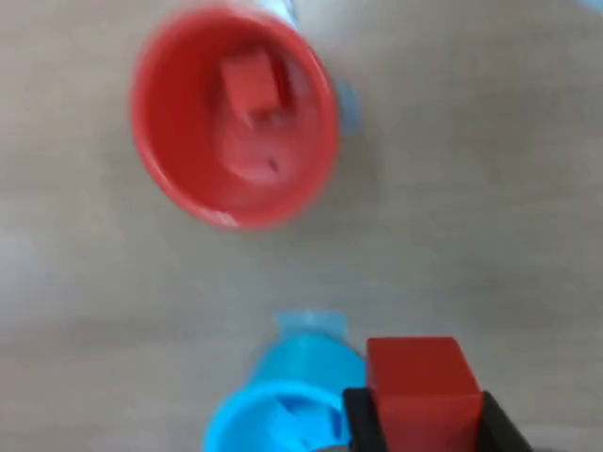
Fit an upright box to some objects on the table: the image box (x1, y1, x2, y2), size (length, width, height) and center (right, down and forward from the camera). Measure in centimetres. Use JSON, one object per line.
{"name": "red cup", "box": [131, 7, 338, 229], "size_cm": [9.4, 8.9, 8.0], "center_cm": [-2.3, -5.6, 28.9]}

